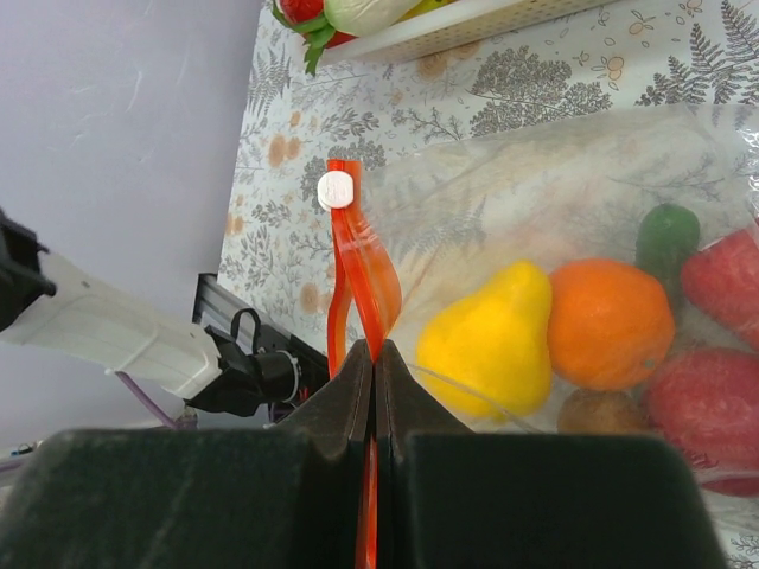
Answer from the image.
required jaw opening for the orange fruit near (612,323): 67 mm.
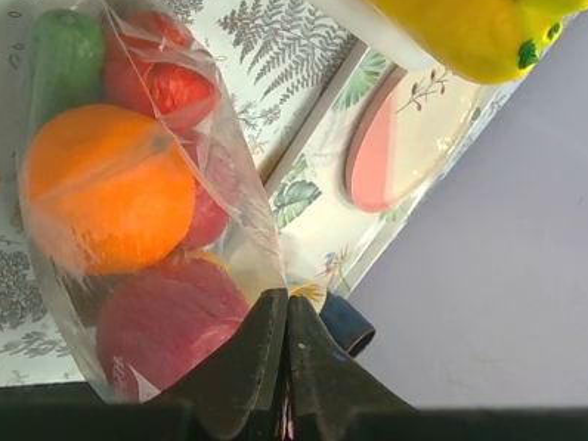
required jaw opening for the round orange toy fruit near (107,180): 68 mm.
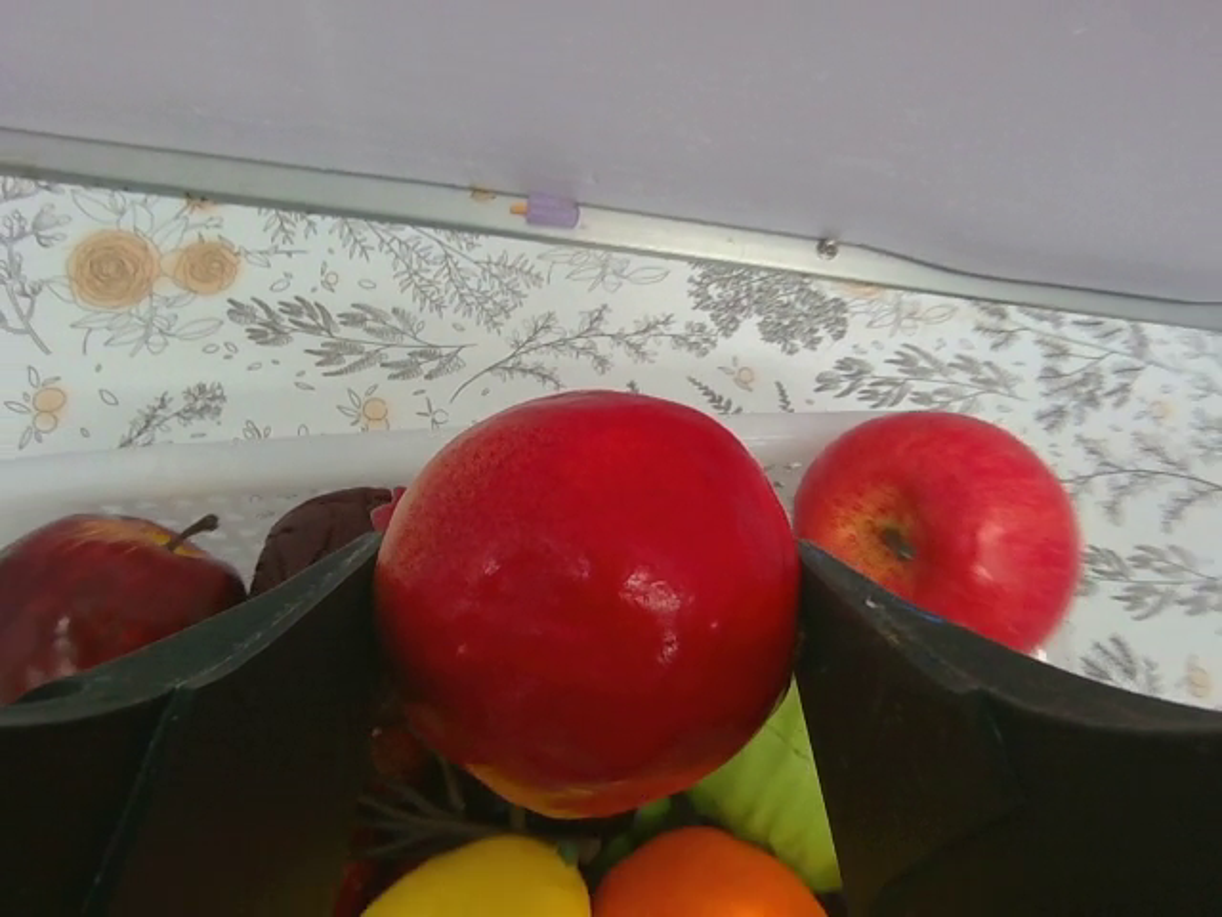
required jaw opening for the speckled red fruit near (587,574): 69 mm.
